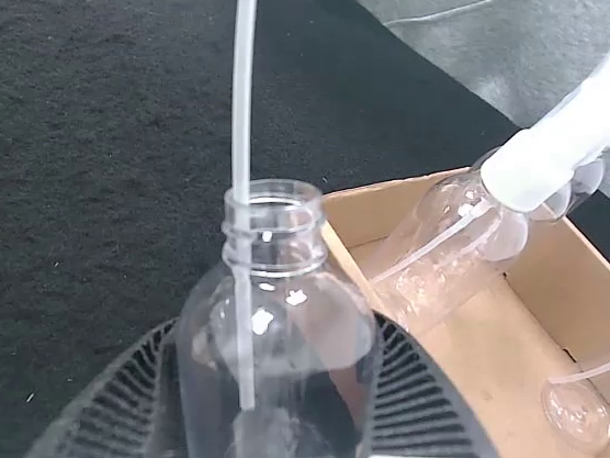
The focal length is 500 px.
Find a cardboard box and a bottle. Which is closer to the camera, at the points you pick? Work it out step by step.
Cardboard box: at (546, 314), depth ≈ 27.2 cm
Bottle: at (279, 455), depth ≈ 10.4 cm
Depths: 10.4 < 27.2
Closer: bottle
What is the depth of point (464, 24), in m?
0.410
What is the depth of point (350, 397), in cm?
10.2
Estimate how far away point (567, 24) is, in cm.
35.9
